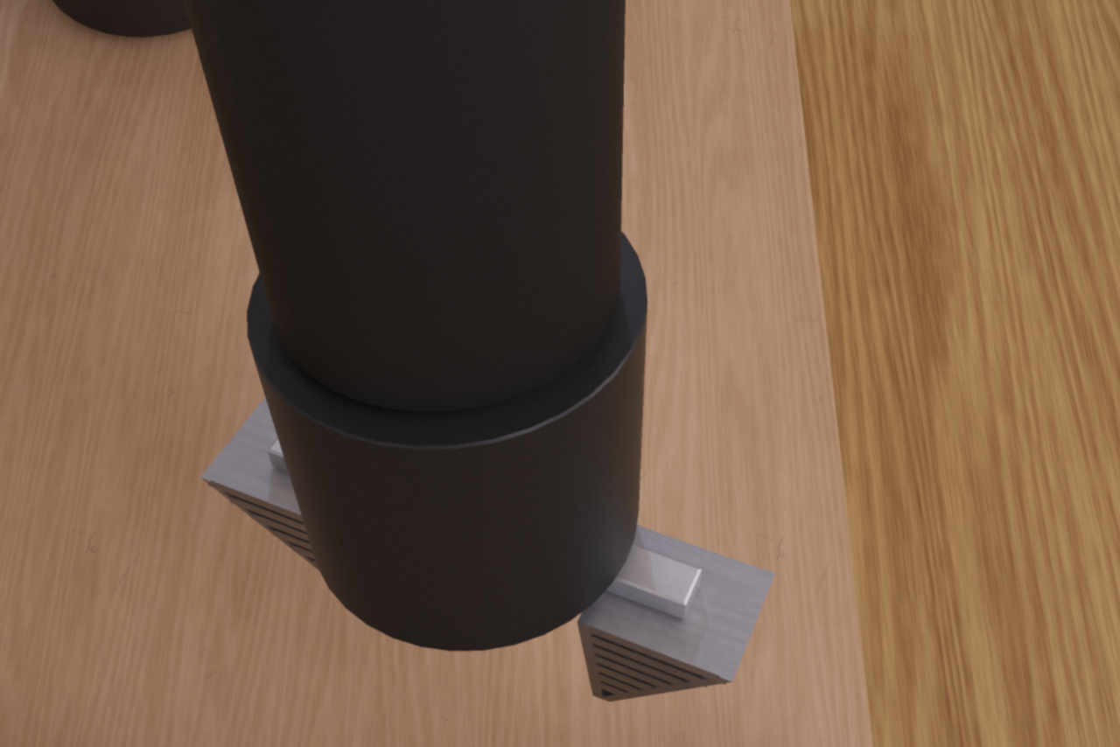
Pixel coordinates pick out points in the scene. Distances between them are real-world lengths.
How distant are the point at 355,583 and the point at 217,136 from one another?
377 mm

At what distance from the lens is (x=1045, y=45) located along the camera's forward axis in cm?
152.0

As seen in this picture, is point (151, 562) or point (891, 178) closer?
point (151, 562)

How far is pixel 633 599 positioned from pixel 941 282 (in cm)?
120.0

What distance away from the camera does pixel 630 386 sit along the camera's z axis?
203 mm

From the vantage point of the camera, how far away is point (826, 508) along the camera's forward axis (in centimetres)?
47.7

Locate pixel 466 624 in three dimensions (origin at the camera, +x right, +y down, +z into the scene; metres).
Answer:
(-0.017, 0.046, 0.222)

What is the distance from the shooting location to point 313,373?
18.9 centimetres

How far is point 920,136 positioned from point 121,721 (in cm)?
124.1

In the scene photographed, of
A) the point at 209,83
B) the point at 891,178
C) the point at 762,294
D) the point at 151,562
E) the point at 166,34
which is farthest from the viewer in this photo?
the point at 891,178

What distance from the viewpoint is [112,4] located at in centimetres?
55.2

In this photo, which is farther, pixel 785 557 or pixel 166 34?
pixel 166 34

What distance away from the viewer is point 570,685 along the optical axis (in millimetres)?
444

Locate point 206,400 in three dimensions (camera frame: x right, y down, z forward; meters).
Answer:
(-0.143, 0.011, 0.492)

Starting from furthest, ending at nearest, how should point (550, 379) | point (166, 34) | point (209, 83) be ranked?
point (166, 34)
point (550, 379)
point (209, 83)

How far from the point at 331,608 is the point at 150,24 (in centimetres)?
29.1

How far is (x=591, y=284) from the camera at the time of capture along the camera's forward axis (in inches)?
7.20

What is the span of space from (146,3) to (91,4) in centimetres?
2.6

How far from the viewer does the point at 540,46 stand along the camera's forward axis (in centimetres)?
14.6

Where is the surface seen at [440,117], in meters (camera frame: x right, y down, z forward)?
(-0.014, -0.031, 0.146)

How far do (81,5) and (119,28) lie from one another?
18mm

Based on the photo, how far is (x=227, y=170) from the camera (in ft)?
1.780
